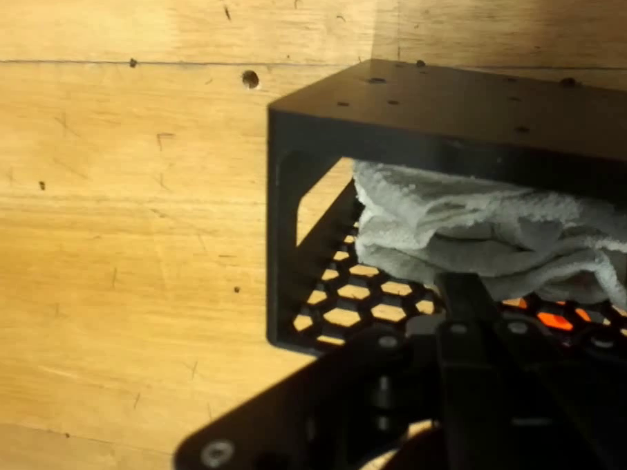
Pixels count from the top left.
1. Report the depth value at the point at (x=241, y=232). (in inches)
The depth is 12.5in.
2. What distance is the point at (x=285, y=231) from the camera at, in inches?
6.4in or so.
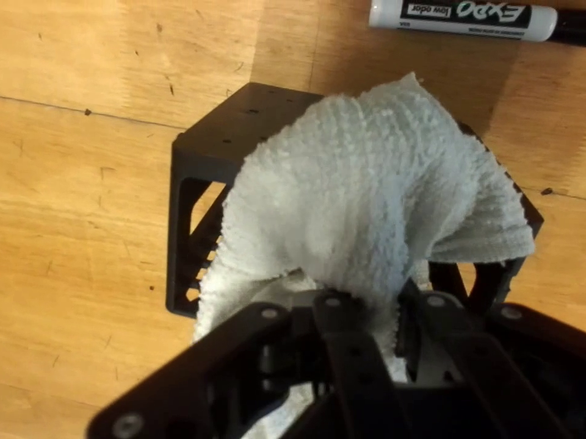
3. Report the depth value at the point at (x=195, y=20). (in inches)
The depth is 10.6in.
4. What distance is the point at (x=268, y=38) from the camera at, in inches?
10.6in or so.
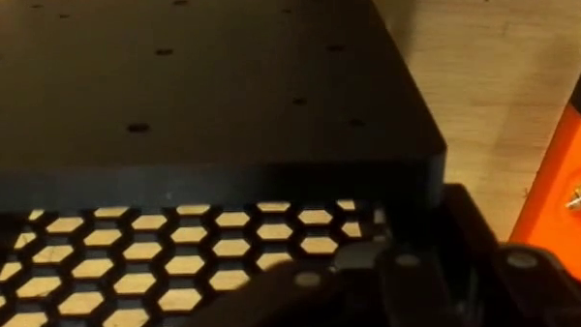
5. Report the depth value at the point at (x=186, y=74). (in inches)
The depth is 7.4in.
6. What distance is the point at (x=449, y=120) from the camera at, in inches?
11.5in or so.
